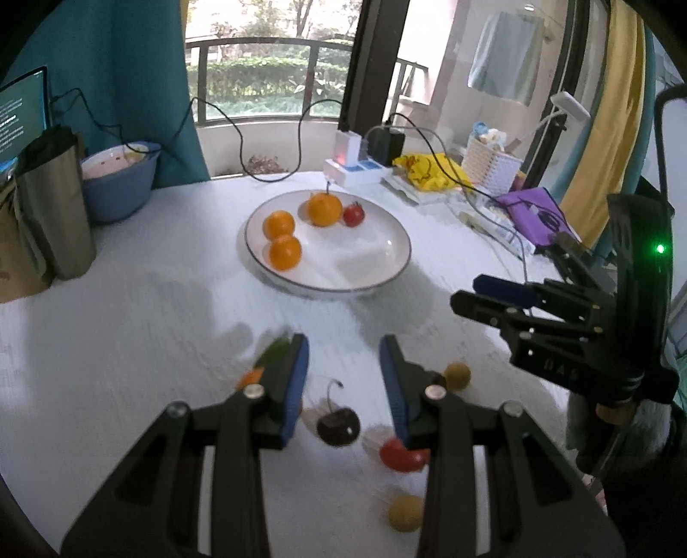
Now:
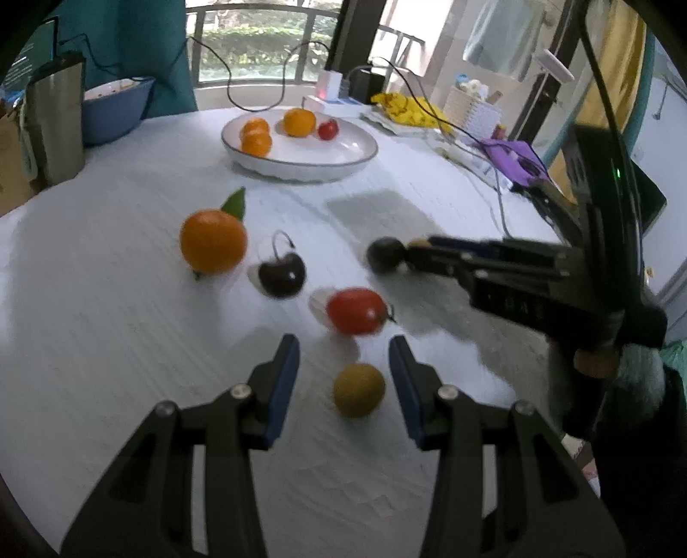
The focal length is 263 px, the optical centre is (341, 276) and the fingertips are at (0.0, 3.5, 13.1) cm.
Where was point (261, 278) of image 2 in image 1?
[318, 430]
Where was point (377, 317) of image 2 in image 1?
[422, 459]
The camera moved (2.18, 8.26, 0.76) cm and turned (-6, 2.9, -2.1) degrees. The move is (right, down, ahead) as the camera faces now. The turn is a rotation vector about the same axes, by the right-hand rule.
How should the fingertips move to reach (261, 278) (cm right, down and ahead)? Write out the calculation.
Same point in image 1: (318, 430)
Lens distortion: too large to triangulate
Depth by eye ≈ 14.4 cm
Right of the camera = (x − centre x) × depth / focal length = (261 − 341) × 14.4 / 263 = -4.4 cm
Down from the camera = (y − centre y) × depth / focal length = (278 − 276) × 14.4 / 263 = 0.1 cm
From the fingertips = (right, down, depth) − fingertips = (-4.4, 0.1, 14.4) − (0.0, 3.5, 13.1) = (-4.4, -3.4, 1.3) cm
Between the fingers? no
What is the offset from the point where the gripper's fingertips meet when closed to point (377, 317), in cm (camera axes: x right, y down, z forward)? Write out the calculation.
Same point in image 1: (422, 459)
Lens distortion: too large to triangulate
Depth by eye ≈ 13.8 cm
Right of the camera = (x − centre x) × depth / focal length = (377 − 341) × 13.8 / 263 = 1.9 cm
Down from the camera = (y − centre y) × depth / focal length = (317 − 276) × 13.8 / 263 = 2.2 cm
From the fingertips = (right, down, depth) − fingertips = (1.9, 2.2, 13.8) − (0.0, 3.5, 13.1) = (1.9, -1.3, 0.7) cm
Between the fingers? maybe
